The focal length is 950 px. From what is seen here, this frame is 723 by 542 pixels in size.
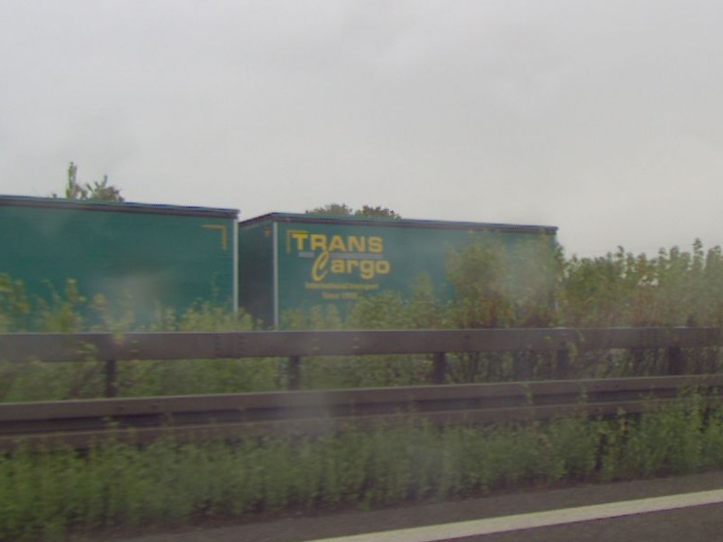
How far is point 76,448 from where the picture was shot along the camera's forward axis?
613 centimetres

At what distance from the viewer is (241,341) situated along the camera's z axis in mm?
6878

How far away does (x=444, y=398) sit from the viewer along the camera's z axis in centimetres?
739

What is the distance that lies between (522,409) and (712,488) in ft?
5.04

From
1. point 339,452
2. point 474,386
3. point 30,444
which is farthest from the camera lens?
point 474,386

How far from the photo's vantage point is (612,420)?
7795 mm

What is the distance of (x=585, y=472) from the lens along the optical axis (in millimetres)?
7518

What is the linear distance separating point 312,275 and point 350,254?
0.97 metres

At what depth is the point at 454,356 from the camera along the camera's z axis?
26.4 ft

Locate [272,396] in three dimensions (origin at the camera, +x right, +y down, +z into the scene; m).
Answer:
(-0.62, 0.85, 6.78)

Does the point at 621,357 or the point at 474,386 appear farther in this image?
the point at 621,357

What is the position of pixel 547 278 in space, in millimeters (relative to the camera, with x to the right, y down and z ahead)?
(1728, 65, 8732)

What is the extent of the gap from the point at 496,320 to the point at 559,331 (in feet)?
2.05

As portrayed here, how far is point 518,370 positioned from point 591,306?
86 centimetres

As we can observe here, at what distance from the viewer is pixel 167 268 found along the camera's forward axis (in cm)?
1955

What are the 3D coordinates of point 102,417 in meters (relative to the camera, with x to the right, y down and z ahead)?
(-1.66, 0.91, 6.23)

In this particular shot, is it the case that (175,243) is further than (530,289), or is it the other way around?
(175,243)

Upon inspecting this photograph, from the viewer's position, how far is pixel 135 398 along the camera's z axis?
635 centimetres

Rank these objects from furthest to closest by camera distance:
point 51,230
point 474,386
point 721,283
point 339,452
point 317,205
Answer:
point 317,205 > point 51,230 > point 721,283 > point 474,386 > point 339,452

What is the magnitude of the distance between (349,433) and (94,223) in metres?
13.2

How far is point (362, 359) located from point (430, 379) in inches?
35.2

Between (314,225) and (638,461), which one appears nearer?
(638,461)

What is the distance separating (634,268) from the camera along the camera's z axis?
8.84 meters
